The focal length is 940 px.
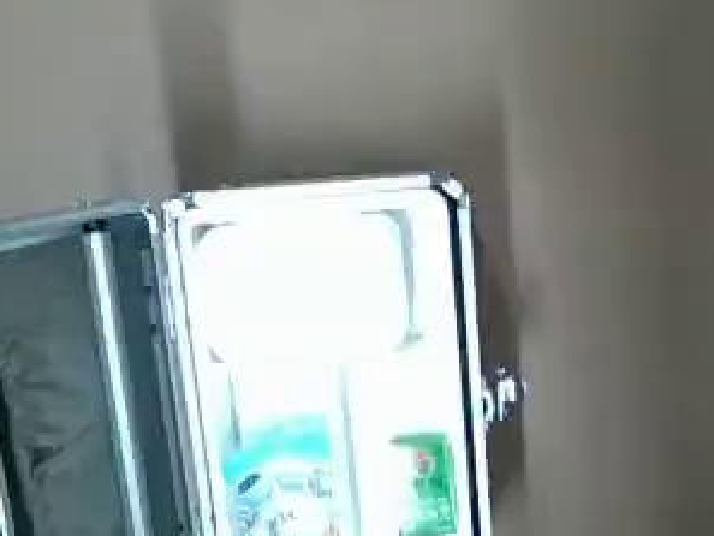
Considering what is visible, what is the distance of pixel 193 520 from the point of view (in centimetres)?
53.2

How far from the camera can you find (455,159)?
0.610m

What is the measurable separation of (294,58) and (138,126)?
0.111m

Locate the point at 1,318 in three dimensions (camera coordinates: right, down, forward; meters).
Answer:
(-0.153, 0.022, 0.412)

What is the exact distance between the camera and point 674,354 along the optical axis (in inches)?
24.25

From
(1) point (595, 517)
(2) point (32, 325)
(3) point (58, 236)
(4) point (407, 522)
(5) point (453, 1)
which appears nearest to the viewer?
(2) point (32, 325)

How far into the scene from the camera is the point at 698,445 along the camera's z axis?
623mm

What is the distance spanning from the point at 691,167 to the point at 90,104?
39.2 centimetres

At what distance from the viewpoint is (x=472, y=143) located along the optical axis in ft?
1.991

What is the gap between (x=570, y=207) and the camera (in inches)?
23.94

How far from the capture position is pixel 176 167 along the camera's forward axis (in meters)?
0.623

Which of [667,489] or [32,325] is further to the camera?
[667,489]

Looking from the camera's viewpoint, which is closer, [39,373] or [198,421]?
[39,373]

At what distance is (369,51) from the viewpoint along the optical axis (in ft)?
1.980

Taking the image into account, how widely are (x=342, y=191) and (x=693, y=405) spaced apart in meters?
0.296

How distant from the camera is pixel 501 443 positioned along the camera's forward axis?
633mm

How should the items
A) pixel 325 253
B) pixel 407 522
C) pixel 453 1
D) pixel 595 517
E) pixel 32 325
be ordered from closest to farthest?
pixel 32 325 < pixel 325 253 < pixel 407 522 < pixel 453 1 < pixel 595 517

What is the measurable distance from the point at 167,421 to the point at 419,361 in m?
0.144

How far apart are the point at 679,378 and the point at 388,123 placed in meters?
0.260

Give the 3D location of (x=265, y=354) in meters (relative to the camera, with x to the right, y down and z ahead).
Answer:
(-0.050, 0.048, 0.519)

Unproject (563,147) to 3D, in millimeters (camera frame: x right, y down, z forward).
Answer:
(135, -78, 603)

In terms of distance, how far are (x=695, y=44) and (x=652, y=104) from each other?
4.6 centimetres
